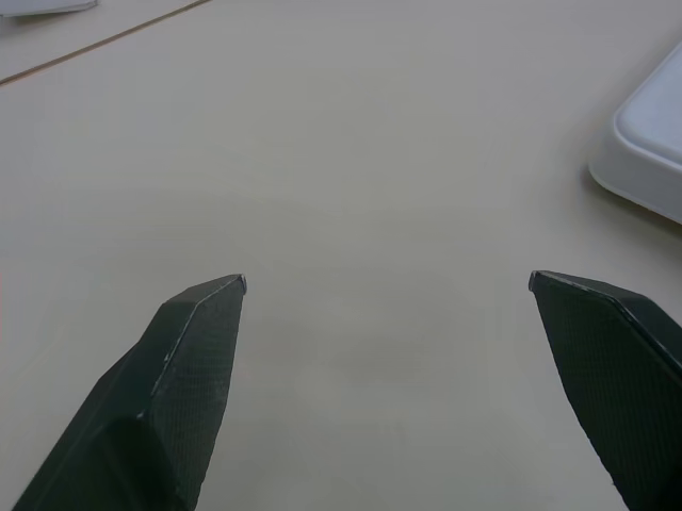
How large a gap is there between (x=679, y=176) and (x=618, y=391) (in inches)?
4.95

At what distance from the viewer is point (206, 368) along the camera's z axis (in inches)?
2.91

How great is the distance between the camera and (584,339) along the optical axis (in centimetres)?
7.9

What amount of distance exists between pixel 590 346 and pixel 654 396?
0.62 inches

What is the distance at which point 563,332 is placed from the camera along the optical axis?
3.45 inches

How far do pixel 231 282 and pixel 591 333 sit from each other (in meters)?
0.073

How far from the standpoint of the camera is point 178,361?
0.063 m

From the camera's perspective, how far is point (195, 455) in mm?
68

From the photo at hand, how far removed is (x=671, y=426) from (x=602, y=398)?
0.015 meters

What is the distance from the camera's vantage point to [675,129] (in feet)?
0.536

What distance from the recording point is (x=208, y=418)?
7.4 cm

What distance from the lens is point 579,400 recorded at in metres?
0.081

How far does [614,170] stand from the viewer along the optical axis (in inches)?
6.71

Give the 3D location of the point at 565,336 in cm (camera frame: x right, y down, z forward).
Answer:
(4.7, 1.7, 8.7)

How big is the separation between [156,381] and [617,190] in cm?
18.7

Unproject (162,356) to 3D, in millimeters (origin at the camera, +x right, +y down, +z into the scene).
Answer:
(-27, 15, 62)

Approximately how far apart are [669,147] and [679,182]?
0.014m

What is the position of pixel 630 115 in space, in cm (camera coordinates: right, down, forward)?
(11.8, -5.8, 16.9)
